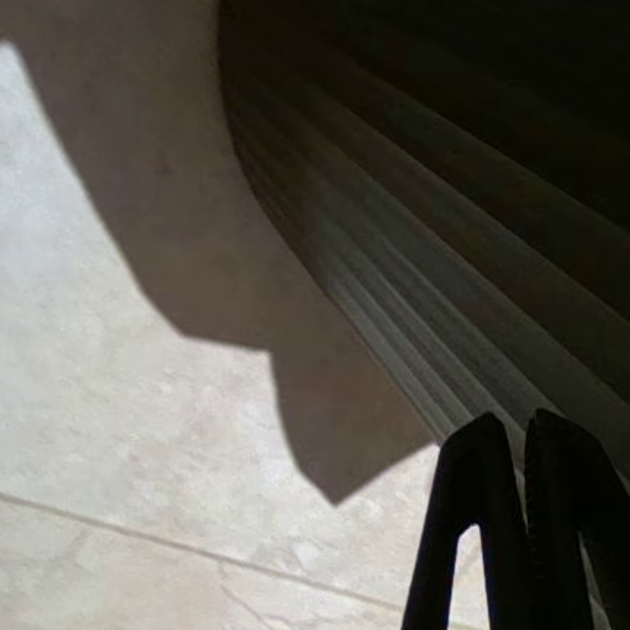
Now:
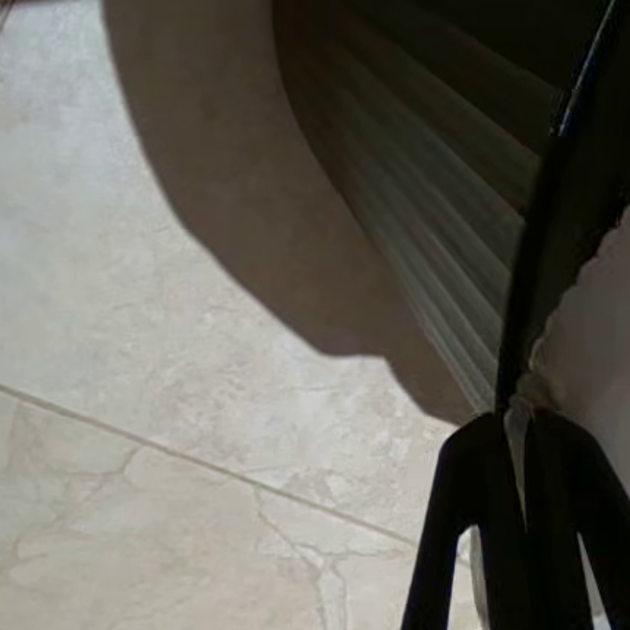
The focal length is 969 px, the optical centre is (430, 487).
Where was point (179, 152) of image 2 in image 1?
[129, 212]
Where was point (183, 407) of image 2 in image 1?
[139, 483]
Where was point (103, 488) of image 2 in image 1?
[51, 576]
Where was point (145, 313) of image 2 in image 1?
[95, 387]
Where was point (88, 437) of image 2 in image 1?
[34, 523]
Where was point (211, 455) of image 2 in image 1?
[170, 532]
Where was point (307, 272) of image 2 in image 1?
[272, 333]
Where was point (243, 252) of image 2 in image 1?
[202, 315]
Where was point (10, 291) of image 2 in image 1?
out of view
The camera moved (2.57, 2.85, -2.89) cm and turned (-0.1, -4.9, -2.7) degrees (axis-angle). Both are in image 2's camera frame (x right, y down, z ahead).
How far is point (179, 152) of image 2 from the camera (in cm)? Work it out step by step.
Same point in image 1: (129, 212)
Lens distortion: small
Without the rotation = (129, 212) rotated by (0.1, 4.9, 2.7) degrees = (230, 205)
Disparity in y = 205 - 152 = 53 px
Pixels from centre = 205 - 487 = -282 px
Depth = (focal length * move down - pixels from centre * move ahead) / disparity = (969 * 2.85 - (-282) * (-2.89)) / 53 = (2761.65 - 814.98) / 53 = 1946.67 / 53 = 36.7 cm
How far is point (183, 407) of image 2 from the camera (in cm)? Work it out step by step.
Same point in image 1: (139, 483)
Lens distortion: small
Without the rotation = (139, 483) rotated by (0.1, 4.9, 2.7) degrees = (228, 470)
Disparity in y = 470 - 407 = 63 px
Pixels from centre = 470 - 487 = -17 px
Depth = (focal length * move down - pixels from centre * move ahead) / disparity = (969 * 2.85 - (-17) * (-2.89)) / 63 = (2761.65 - 49.13) / 63 = 2712.52 / 63 = 43.1 cm
